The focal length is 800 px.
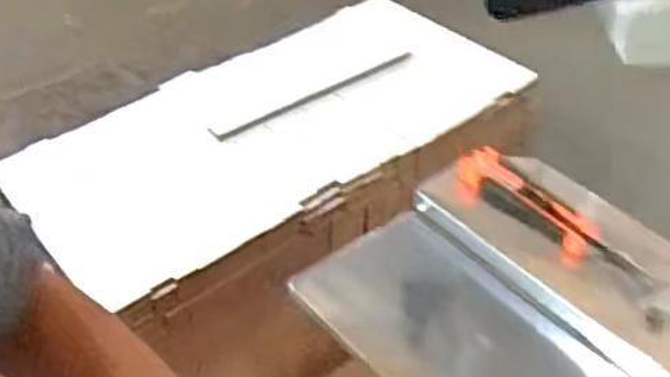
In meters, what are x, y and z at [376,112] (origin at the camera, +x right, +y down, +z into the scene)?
(0.075, -0.137, 1.453)

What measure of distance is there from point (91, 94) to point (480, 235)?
1.964 m

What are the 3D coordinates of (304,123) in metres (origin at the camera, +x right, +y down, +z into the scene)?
(-0.055, -0.115, 1.414)

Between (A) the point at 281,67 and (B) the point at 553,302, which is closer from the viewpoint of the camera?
(B) the point at 553,302

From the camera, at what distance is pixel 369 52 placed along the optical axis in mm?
1527

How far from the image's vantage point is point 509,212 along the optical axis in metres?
0.649

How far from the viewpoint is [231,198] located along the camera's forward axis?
149.7 cm

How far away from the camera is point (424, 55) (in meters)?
1.536

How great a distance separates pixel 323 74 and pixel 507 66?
1.099ft

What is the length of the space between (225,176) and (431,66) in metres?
0.438

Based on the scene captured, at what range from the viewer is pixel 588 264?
0.610 metres

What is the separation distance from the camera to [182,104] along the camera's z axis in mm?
1505

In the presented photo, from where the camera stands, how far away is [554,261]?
618 millimetres

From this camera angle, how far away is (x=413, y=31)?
1.569 metres

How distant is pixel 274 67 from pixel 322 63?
9.1 cm

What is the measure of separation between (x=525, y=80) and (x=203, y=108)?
1.943ft

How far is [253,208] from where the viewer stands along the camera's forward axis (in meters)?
1.486

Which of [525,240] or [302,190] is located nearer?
[525,240]

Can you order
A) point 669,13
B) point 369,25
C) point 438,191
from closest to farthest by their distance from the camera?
point 669,13, point 438,191, point 369,25

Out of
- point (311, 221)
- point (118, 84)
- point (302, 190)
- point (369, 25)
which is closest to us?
point (311, 221)

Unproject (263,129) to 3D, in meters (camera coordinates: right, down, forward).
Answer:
(-0.127, -0.105, 1.414)

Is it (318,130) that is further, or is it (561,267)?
(318,130)

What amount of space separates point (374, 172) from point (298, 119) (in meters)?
0.176
